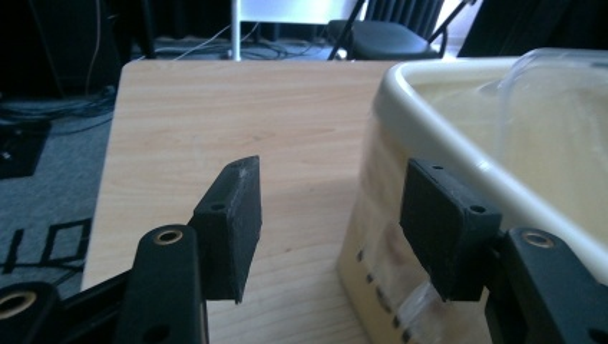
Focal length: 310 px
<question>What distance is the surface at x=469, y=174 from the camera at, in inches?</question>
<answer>About 3.6 in</answer>
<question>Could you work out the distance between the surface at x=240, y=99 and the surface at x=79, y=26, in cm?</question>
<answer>About 108.8 cm</answer>
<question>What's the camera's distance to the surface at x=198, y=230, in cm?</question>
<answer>About 7.3 cm</answer>
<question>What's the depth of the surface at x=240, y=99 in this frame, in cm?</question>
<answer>About 38.5 cm</answer>
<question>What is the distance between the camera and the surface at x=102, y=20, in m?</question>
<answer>About 1.117 m</answer>
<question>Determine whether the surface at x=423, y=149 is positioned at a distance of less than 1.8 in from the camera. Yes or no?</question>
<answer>No</answer>
